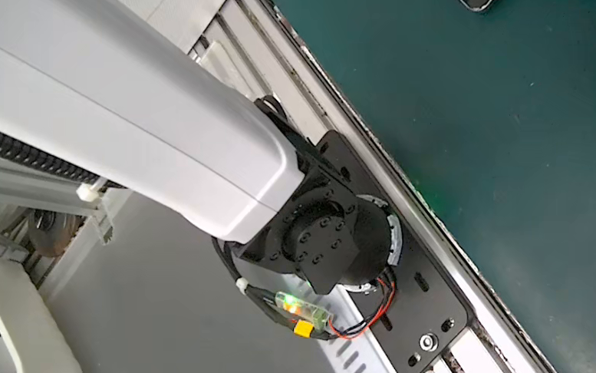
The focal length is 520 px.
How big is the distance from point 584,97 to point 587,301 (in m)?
0.128

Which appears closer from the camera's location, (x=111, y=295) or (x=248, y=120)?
(x=248, y=120)

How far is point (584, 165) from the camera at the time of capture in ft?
1.001

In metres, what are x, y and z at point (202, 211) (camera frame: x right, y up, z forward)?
(-0.040, -0.011, 0.255)

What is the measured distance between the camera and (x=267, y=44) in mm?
541

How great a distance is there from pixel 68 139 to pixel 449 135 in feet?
0.855

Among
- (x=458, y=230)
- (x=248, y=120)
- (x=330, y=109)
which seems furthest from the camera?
(x=330, y=109)

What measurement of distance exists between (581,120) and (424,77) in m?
0.132

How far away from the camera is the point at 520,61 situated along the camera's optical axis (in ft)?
1.149

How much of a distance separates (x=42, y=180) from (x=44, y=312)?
14.2cm

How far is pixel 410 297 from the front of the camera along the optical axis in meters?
0.367

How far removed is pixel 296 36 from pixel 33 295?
1.387 ft

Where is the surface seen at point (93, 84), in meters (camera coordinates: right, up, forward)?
(-0.067, 0.033, 0.201)

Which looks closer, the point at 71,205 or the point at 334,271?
the point at 334,271

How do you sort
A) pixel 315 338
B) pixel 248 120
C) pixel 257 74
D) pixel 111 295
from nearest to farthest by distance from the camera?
pixel 248 120, pixel 315 338, pixel 257 74, pixel 111 295

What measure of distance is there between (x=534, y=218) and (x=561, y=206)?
0.020 metres

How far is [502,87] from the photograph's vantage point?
35.7 cm

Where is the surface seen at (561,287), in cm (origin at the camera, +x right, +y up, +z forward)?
(16.9, -6.1, 30.2)

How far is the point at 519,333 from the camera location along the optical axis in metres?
0.322

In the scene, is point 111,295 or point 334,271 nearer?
point 334,271

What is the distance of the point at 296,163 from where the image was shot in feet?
0.908

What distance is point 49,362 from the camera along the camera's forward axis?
0.590 metres

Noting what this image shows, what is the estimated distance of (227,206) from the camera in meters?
0.260
